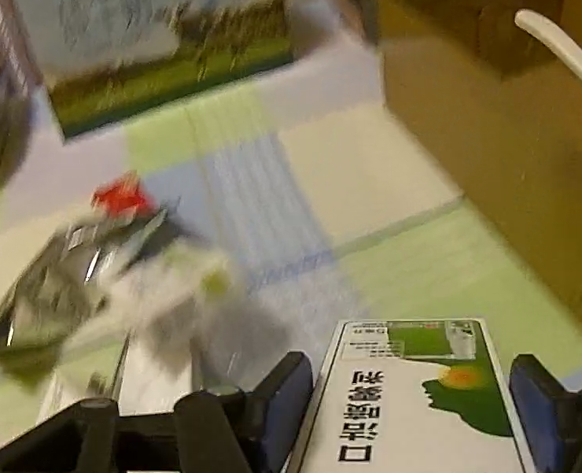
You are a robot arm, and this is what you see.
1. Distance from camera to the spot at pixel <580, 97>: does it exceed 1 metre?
No.
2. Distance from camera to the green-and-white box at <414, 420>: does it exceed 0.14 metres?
No.
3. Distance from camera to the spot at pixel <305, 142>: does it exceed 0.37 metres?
Yes.
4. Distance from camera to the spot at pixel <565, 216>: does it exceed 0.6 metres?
No.
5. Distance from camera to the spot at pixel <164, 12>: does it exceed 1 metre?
No.
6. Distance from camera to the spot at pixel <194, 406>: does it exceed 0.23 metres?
No.
